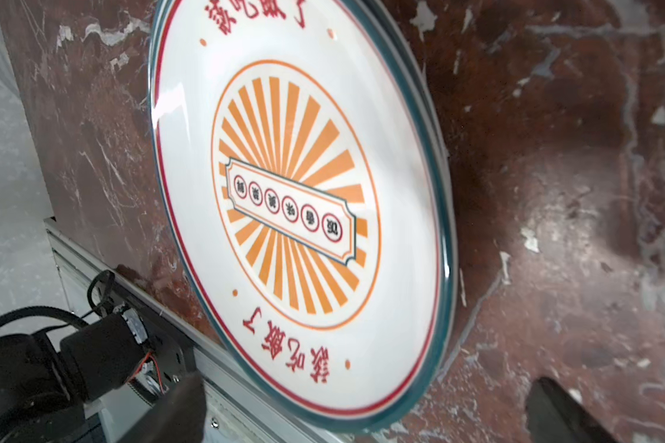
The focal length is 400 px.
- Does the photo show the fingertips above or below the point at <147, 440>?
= above
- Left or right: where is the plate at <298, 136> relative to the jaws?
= left
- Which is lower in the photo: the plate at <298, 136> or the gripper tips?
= the gripper tips
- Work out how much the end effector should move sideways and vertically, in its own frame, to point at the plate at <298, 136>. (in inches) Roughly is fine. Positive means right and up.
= [-1, 1]
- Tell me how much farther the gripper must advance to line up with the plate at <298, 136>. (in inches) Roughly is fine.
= 4
